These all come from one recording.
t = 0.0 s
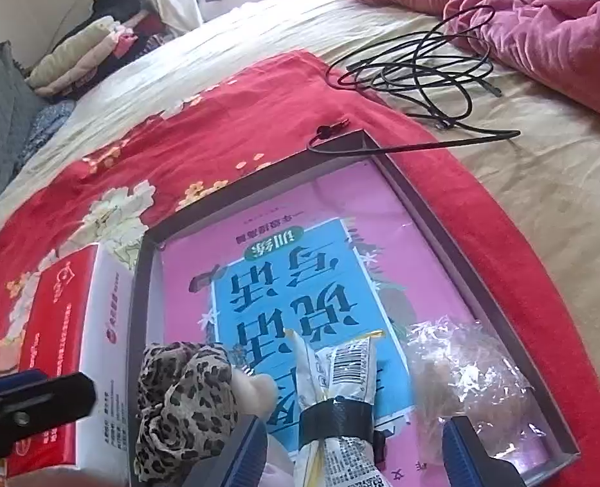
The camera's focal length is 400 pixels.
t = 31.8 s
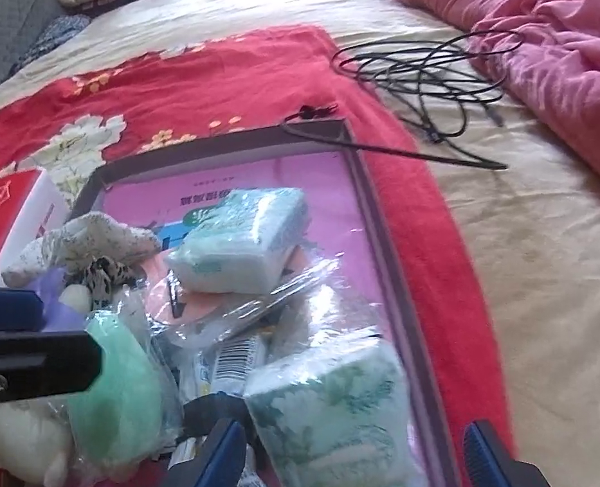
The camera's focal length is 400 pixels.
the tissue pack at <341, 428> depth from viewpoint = 121 mm
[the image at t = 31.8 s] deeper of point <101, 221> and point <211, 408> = Point <101, 221>
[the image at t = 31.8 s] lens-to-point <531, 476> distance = 69 mm
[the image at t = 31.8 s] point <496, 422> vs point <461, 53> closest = Point <496, 422>
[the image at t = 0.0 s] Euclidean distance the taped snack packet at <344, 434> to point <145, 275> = 237 mm
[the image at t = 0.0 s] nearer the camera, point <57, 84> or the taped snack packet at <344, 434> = The taped snack packet at <344, 434>
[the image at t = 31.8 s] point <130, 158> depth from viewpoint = 325 mm
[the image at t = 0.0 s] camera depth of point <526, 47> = 352 mm
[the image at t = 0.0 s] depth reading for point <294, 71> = 606 mm
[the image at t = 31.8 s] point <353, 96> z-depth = 421 mm
